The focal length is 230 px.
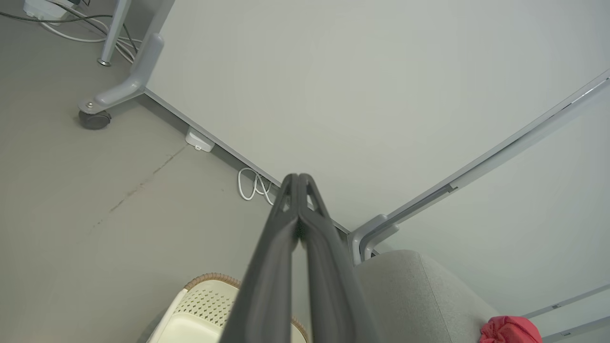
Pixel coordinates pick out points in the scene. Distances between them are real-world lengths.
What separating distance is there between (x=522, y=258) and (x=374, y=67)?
1.09 m

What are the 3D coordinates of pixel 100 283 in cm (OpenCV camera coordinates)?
(-38.1, 22.4, 41.4)

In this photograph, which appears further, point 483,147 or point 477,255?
point 477,255

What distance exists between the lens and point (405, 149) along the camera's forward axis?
0.76 metres

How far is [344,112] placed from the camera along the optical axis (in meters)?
0.71

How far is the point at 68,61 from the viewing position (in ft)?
2.19

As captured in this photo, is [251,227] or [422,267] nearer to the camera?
[422,267]

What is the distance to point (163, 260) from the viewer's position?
0.51m

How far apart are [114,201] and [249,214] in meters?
0.37

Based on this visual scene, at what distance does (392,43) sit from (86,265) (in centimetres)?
83.4

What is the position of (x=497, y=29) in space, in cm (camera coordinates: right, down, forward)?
(48.3, -33.6, 55.8)

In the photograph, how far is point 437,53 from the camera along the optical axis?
1.973 ft

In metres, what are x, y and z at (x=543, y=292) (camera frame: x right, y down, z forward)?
(1.218, 0.661, 1.109)

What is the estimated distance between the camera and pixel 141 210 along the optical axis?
54.8 cm

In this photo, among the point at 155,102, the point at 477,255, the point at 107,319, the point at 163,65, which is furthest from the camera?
the point at 477,255

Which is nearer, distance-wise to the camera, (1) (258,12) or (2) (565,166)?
(1) (258,12)

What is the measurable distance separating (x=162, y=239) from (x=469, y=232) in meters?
1.08

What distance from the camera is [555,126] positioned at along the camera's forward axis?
0.67 meters

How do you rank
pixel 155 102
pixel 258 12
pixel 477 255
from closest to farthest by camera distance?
1. pixel 258 12
2. pixel 155 102
3. pixel 477 255

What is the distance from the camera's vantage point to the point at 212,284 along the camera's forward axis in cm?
41.8

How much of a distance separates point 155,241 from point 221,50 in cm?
52.0

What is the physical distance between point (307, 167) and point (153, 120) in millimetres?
533

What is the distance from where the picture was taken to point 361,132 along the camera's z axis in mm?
738
